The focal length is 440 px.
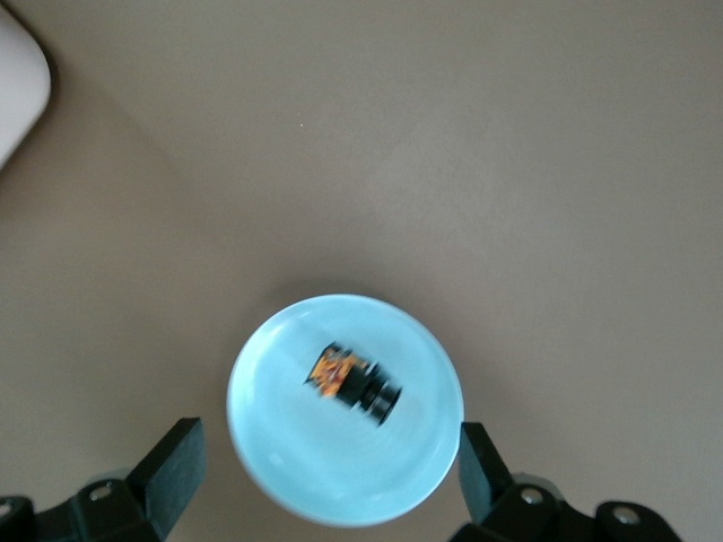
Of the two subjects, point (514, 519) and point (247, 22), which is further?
point (247, 22)

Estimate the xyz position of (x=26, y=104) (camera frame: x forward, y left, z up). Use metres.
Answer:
(0.347, 0.271, 0.135)

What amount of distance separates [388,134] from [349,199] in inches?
2.28

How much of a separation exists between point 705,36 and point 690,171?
0.311 feet

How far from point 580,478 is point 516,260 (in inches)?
7.05

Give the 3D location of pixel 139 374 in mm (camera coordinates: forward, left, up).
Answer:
(377, 195, -88)

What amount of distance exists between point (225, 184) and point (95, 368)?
0.658 feet

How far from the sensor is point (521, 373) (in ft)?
1.116

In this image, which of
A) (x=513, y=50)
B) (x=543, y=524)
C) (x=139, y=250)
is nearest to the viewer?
(x=543, y=524)

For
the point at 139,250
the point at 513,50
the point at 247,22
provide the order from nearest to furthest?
the point at 513,50 → the point at 247,22 → the point at 139,250

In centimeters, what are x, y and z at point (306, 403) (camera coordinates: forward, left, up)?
(35.3, 4.7, -10.6)

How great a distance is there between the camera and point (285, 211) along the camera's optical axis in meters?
0.353

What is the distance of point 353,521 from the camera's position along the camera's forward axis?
0.338 metres

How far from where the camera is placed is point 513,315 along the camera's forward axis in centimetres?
33.8

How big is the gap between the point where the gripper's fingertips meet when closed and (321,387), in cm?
16.1

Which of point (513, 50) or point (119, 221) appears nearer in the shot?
point (513, 50)

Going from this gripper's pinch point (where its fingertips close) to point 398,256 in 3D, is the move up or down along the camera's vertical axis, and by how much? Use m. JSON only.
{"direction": "up", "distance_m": 0.072}

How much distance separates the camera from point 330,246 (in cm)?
35.1

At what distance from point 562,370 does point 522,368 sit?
30mm

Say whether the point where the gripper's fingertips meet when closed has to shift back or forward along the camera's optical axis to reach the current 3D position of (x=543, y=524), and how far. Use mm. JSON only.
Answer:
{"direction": "back", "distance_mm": 69}

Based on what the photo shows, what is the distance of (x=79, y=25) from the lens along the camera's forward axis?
0.361 m

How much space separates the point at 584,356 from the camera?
0.334 metres

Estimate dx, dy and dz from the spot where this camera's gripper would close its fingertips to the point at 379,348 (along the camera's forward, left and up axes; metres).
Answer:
(0.178, -0.022, 0.001)

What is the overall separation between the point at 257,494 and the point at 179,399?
10.5 centimetres

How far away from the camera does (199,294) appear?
36.6cm

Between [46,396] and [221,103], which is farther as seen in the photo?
[46,396]

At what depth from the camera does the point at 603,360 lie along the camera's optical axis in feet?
1.091
